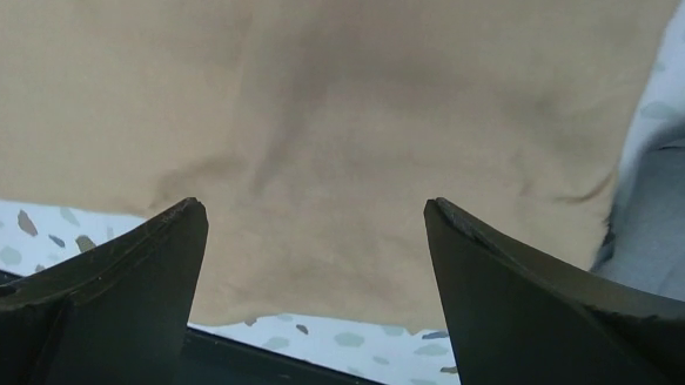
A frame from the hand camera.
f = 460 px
Compared to the tan cloth near (310,46), is the grey cloth near (646,261) more to the left or to the right in this photo?
=> Right
Up or down: where is the tan cloth near (310,46) in the image relative to the grey cloth near (646,261)?
=> Up
